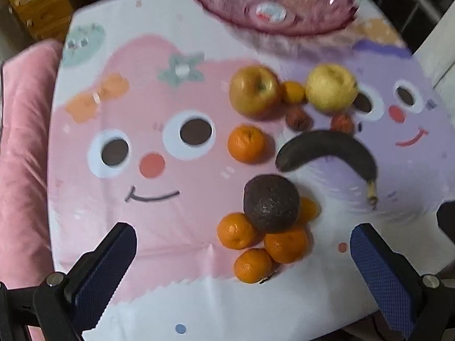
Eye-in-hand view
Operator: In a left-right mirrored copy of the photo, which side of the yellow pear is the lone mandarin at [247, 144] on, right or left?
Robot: Right.
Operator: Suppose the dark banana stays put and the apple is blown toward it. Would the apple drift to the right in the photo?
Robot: Yes.
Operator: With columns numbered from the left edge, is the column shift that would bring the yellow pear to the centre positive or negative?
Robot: Negative.
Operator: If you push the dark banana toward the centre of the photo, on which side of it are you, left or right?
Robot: Right.
